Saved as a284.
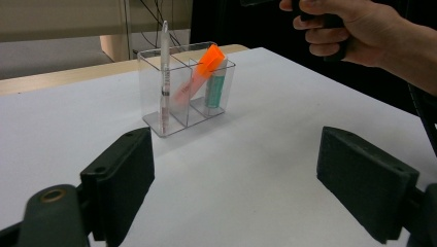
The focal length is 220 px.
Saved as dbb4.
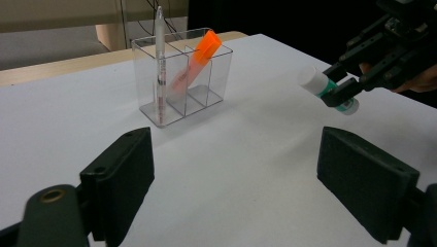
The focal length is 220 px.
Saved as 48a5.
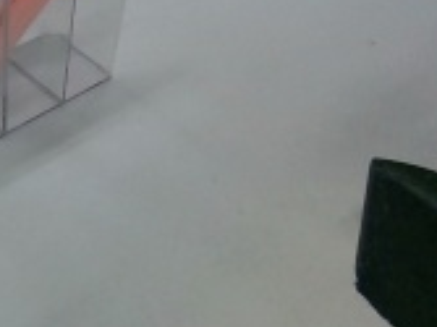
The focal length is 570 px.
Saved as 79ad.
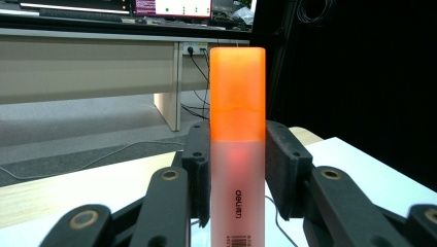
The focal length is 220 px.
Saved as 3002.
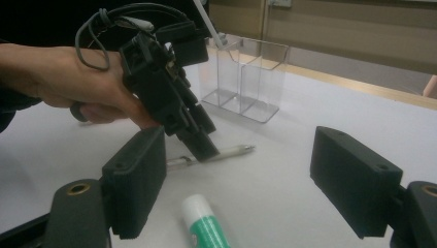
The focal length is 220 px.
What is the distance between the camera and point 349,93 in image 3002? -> 41.0 centimetres.
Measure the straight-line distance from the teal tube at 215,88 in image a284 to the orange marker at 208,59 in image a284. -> 4.6 centimetres.
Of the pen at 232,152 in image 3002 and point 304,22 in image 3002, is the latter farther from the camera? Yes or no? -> Yes.
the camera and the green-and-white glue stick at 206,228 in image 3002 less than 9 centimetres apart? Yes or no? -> No.
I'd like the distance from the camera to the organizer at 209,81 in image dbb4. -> 32.1 centimetres.
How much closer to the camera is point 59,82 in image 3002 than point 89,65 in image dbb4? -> 23.9 centimetres.
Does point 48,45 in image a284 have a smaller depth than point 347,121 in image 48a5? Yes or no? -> No.
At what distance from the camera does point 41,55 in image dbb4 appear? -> 175.9 centimetres.
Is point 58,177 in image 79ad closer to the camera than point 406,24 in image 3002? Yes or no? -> Yes.
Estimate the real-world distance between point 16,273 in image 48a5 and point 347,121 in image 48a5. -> 22.4 centimetres.
